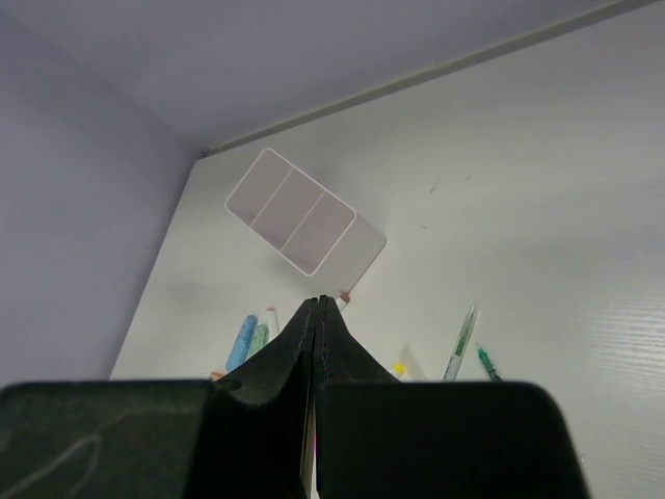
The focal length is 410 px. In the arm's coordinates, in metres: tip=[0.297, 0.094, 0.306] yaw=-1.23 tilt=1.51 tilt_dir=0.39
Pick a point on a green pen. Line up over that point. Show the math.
Green pen: pixel (490, 369)
Where the gripper would land: (534, 434)
Error right in the image ≈ -0.022 m
Error up in the image ≈ 0.059 m
Image right, in the arm's axes = (cos(yaw), sin(yaw)) = (cos(-1.23), sin(-1.23)) = (0.334, -0.942)
Image up, in the arm's axes = (-sin(yaw), cos(yaw)) = (0.942, 0.334)
Move = error right × image right + error up × image up = -0.022 × (0.334, -0.942) + 0.059 × (0.942, 0.334) = (0.048, 0.040) m
New position = tip + move = (0.297, 0.094) + (0.048, 0.040) = (0.345, 0.134) m
Length of the move = √(0.048² + 0.040²) = 0.062 m
Already lined up (within 0.02 m)? 0.062 ≥ 0.02, so no
